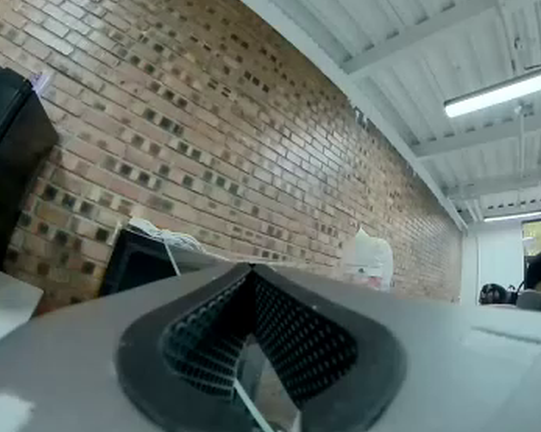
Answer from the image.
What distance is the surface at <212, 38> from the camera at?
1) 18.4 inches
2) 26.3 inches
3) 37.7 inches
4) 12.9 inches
3
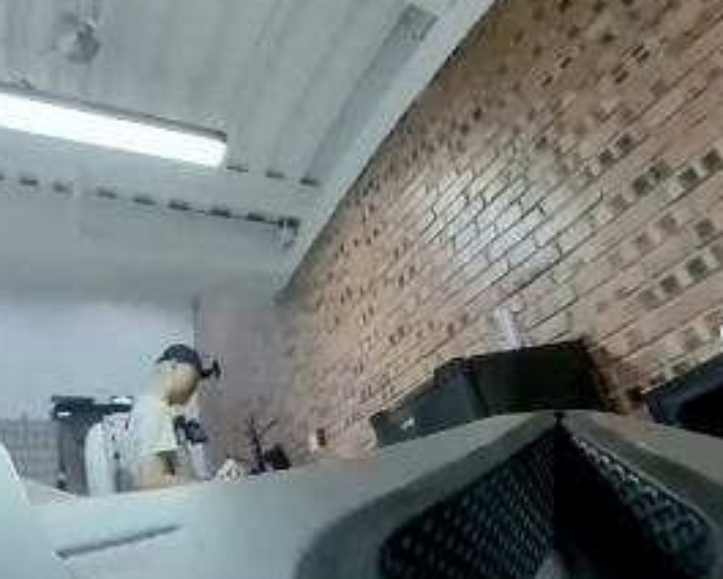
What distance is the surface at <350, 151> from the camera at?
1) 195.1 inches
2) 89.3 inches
2
